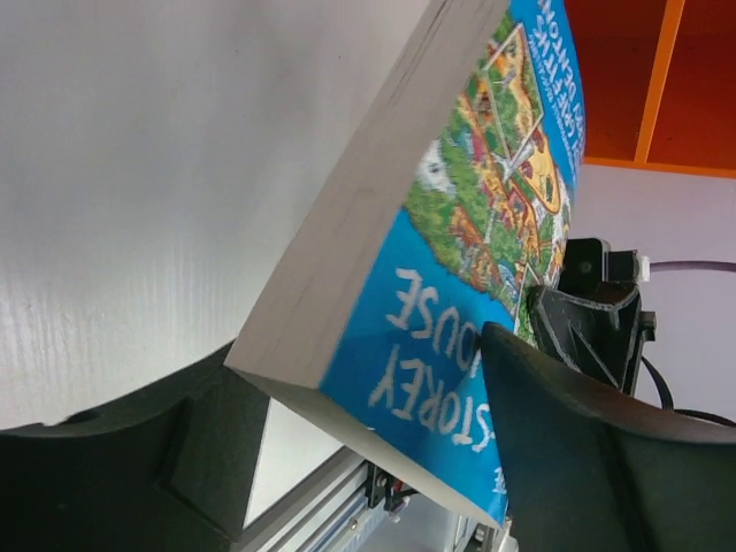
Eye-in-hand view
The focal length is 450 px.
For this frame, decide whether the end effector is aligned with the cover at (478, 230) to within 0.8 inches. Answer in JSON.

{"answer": false}

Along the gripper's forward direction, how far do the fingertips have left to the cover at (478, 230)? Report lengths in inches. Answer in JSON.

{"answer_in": 1.0}

